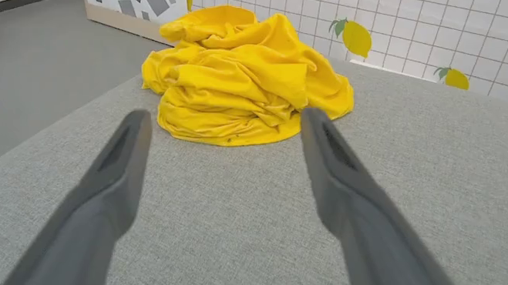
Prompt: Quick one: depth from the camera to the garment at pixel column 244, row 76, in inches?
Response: 13.4

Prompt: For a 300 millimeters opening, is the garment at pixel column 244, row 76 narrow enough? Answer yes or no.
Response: Yes

